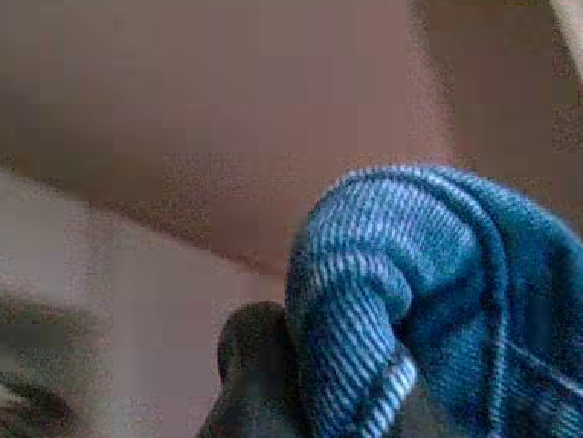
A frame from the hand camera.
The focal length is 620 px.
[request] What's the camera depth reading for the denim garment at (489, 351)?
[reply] approximately 94mm
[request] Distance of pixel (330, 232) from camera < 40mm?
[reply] no
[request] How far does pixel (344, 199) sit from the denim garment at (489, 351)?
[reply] approximately 33mm
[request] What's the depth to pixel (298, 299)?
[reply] approximately 73mm
